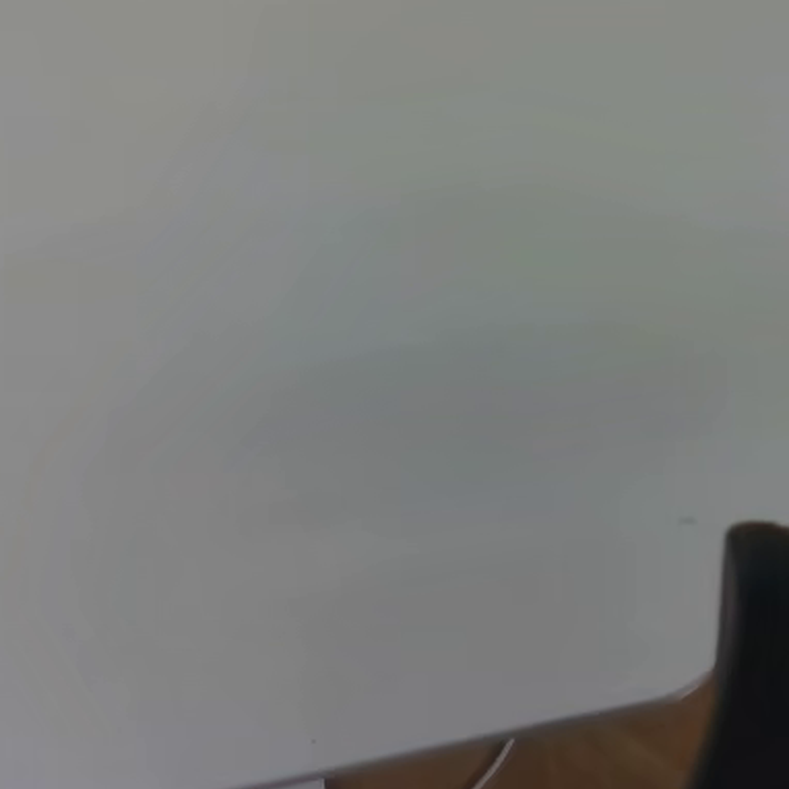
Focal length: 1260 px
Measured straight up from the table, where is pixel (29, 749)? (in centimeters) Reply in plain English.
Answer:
It's 0.0 cm up.
